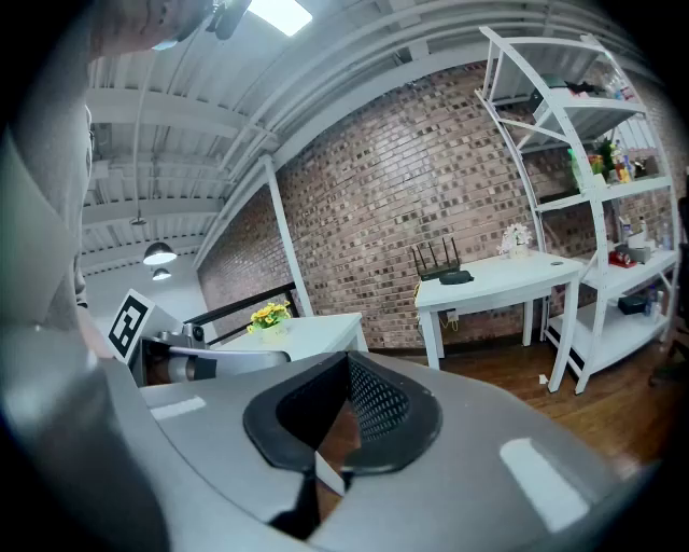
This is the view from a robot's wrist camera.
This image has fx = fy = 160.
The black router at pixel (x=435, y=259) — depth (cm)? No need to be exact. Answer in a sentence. The black router at pixel (x=435, y=259) appears at a camera distance of 112cm.
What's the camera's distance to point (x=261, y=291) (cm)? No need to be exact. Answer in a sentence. The z-distance from the camera to point (x=261, y=291) is 234cm.
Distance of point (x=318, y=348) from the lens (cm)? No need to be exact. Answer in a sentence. From where the picture was taken, point (x=318, y=348) is about 53cm away.
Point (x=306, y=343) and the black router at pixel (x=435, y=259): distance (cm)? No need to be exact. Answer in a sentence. From point (x=306, y=343) to the black router at pixel (x=435, y=259) it is 104cm.
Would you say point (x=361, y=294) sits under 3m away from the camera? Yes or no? Yes
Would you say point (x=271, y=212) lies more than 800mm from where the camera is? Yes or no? Yes
